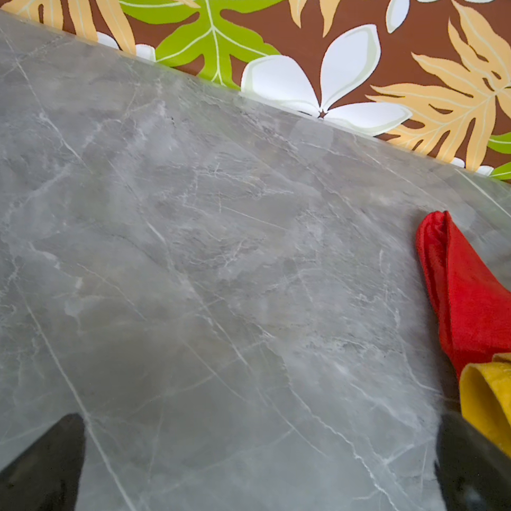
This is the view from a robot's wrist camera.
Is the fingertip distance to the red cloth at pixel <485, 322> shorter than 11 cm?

no

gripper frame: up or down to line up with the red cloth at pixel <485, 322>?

down

